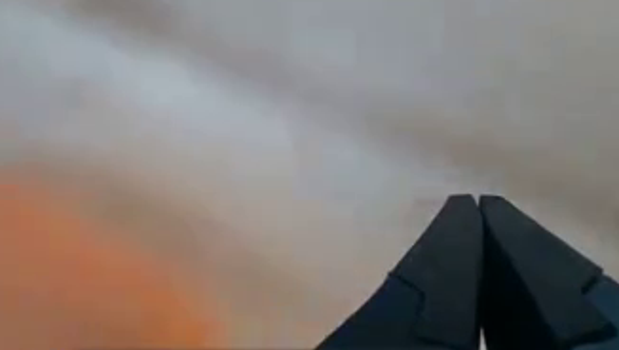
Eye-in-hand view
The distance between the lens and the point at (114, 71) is 194 mm.
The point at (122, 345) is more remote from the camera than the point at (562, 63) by 76 mm.
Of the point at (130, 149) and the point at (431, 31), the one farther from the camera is the point at (130, 149).
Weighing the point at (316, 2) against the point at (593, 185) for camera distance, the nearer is the point at (593, 185).
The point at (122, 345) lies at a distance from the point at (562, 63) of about 153 mm.
